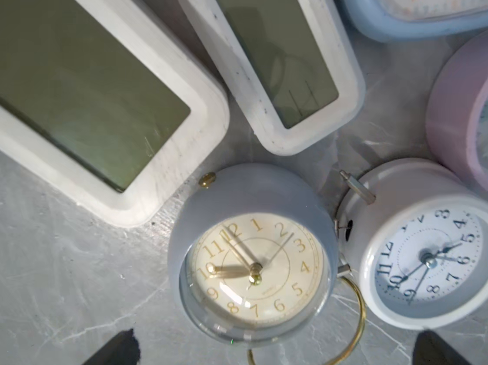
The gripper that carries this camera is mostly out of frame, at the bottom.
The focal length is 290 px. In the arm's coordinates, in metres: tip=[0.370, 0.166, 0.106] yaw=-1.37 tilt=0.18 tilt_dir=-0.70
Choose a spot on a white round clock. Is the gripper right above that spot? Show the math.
White round clock: at (427, 252)
Going straight down, the gripper lands at: (264, 257)
Offset right in the image: about 0.090 m
Offset up in the image: about -0.008 m
Image right, in the arm's axes = (cos(yaw), sin(yaw)) = (cos(-1.37), sin(-1.37)) = (0.199, -0.980)
Image up, in the arm's axes = (-sin(yaw), cos(yaw)) = (0.980, 0.199)
Move = offset right * image right + offset up * image up = 0.090 * (0.199, -0.980) + (-0.008) * (0.980, 0.199) = (0.010, -0.090) m
Target = tip + move = (0.370, 0.166) + (0.010, -0.090) = (0.380, 0.076) m
Length of the move = sqrt(0.010^2 + (-0.090)^2) = 0.091 m
Lined up (within 0.02 m)? 0.091 >= 0.02, so no
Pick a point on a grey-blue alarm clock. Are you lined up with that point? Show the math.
Grey-blue alarm clock: at (255, 260)
Going straight down, the gripper lands at: (264, 257)
Offset right in the image: about -0.004 m
Offset up in the image: about -0.001 m
Image right, in the arm's axes = (cos(yaw), sin(yaw)) = (cos(-1.37), sin(-1.37)) = (0.199, -0.980)
Image up, in the arm's axes = (-sin(yaw), cos(yaw)) = (0.980, 0.199)
Move = offset right * image right + offset up * image up = -0.004 * (0.199, -0.980) + (-0.001) * (0.980, 0.199) = (-0.002, 0.004) m
Target = tip + move = (0.370, 0.166) + (-0.002, 0.004) = (0.368, 0.170) m
Length of the move = sqrt((-0.002)^2 + 0.004^2) = 0.004 m
Lined up (within 0.02 m)? 0.004 < 0.02, so yes
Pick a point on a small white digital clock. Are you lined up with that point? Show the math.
Small white digital clock: at (269, 44)
Going straight down, the gripper lands at: (264, 257)
Offset right in the image: about 0.004 m
Offset up in the image: about 0.089 m
Image right, in the arm's axes = (cos(yaw), sin(yaw)) = (cos(-1.37), sin(-1.37)) = (0.199, -0.980)
Image up, in the arm's axes = (-sin(yaw), cos(yaw)) = (0.980, 0.199)
Move = offset right * image right + offset up * image up = 0.004 * (0.199, -0.980) + 0.089 * (0.980, 0.199) = (0.088, 0.014) m
Target = tip + move = (0.370, 0.166) + (0.088, 0.014) = (0.458, 0.180) m
Length of the move = sqrt(0.088^2 + 0.014^2) = 0.089 m
Lined up (within 0.02 m)? 0.089 >= 0.02, so no
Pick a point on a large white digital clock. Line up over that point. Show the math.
Large white digital clock: at (40, 61)
Going straight down, the gripper lands at: (264, 257)
Offset right in the image: about -0.076 m
Offset up in the image: about 0.082 m
Image right, in the arm's axes = (cos(yaw), sin(yaw)) = (cos(-1.37), sin(-1.37)) = (0.199, -0.980)
Image up, in the arm's axes = (-sin(yaw), cos(yaw)) = (0.980, 0.199)
Move = offset right * image right + offset up * image up = -0.076 * (0.199, -0.980) + 0.082 * (0.980, 0.199) = (0.065, 0.091) m
Target = tip + move = (0.370, 0.166) + (0.065, 0.091) = (0.435, 0.257) m
Length of the move = sqrt(0.065^2 + 0.091^2) = 0.112 m
Lined up before moving (within 0.02 m)? 0.112 >= 0.02, so no
